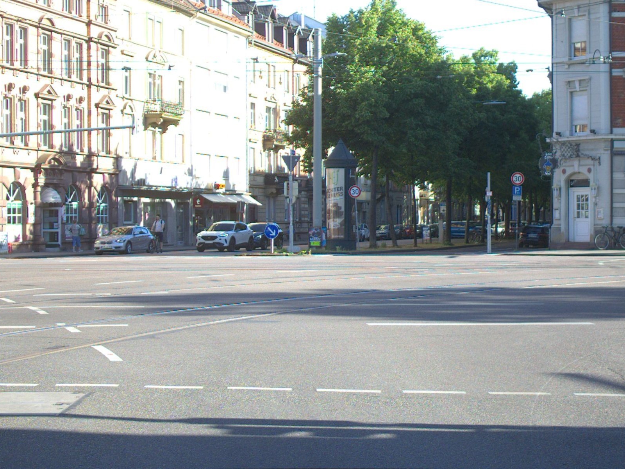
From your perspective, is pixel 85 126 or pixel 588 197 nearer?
pixel 588 197

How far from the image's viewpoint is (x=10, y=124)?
2517 inches

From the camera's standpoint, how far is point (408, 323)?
1729 centimetres

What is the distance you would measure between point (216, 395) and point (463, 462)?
296 centimetres

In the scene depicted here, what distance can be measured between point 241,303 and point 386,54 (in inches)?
1926

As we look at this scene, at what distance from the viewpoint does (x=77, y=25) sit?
71053mm

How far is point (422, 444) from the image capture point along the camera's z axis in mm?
8584

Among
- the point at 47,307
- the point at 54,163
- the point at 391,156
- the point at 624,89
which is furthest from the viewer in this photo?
the point at 391,156

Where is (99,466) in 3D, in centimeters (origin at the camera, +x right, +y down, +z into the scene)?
(-123, 133, 775)

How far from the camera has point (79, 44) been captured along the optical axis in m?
71.5

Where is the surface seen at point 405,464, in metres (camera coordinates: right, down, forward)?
(0.55, 1.35, 7.93)

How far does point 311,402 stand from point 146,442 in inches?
85.3

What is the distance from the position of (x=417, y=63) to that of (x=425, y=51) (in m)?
0.91

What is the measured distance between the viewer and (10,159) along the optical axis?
63.3m

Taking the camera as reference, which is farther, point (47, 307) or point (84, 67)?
point (84, 67)

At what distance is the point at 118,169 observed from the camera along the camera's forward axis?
7498 centimetres

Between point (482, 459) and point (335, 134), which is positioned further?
point (335, 134)

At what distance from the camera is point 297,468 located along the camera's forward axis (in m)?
7.82

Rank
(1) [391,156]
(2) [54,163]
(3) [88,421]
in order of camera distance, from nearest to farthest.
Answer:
1. (3) [88,421]
2. (2) [54,163]
3. (1) [391,156]

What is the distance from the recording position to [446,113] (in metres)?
69.1

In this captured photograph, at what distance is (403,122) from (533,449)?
63555 millimetres

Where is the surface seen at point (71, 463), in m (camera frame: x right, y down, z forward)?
(-1.40, 1.32, 7.79)

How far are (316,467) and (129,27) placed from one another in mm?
70709
